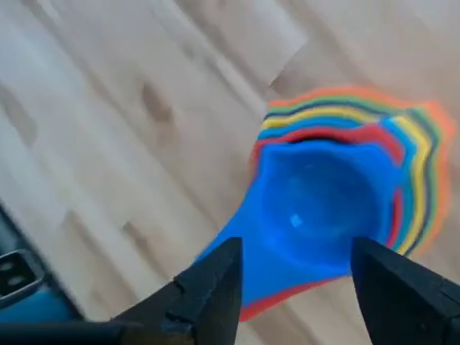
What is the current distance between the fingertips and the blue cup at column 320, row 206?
Roughly 3.7 cm.
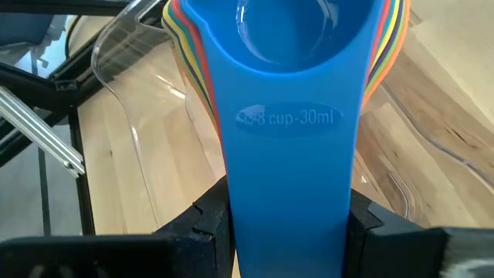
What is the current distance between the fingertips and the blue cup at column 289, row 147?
Roughly 4.4 cm.
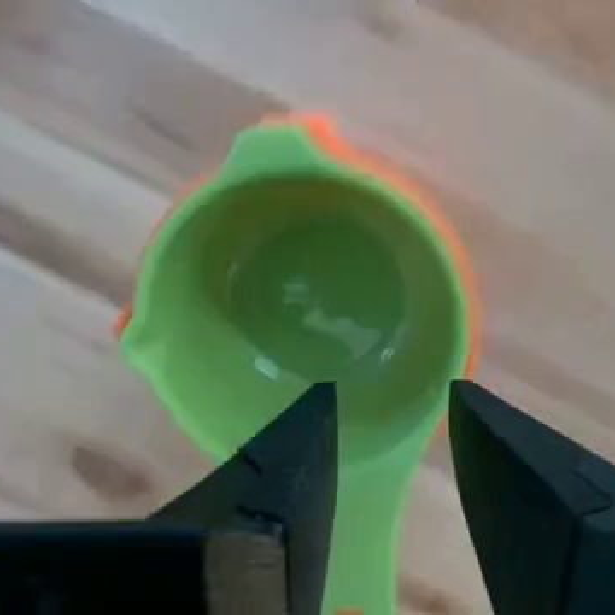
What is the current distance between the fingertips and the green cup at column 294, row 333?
Roughly 8.2 cm.
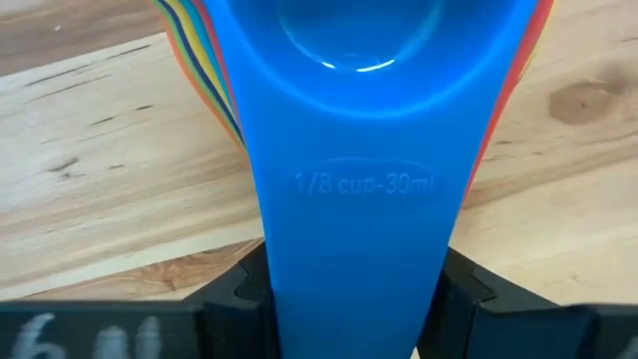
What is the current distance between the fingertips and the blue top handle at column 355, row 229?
Roughly 5.0 cm.
